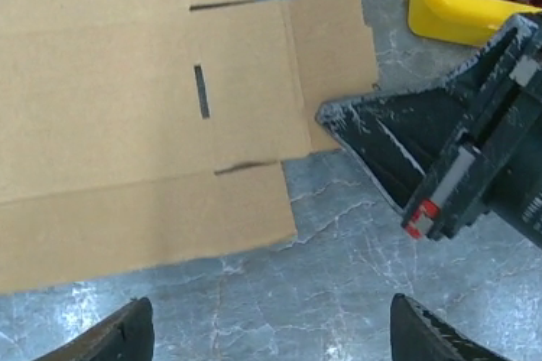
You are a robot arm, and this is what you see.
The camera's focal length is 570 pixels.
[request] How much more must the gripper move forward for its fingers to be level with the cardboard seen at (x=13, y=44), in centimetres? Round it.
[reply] 20 cm more.
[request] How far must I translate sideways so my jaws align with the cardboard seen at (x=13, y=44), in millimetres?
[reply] 139 mm left to line up with the cardboard seen at (x=13, y=44).
